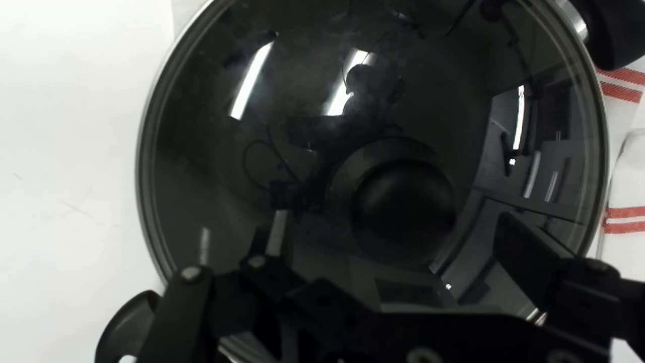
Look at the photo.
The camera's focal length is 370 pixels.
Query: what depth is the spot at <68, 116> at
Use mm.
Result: Roughly 290 millimeters
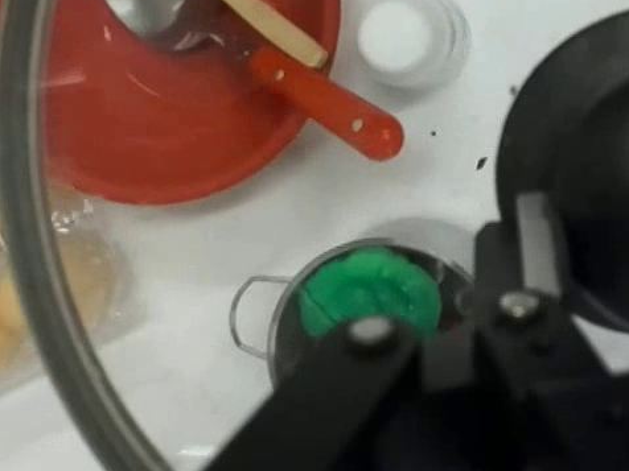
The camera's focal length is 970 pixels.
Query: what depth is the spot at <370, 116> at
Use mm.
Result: Roughly 349 millimeters
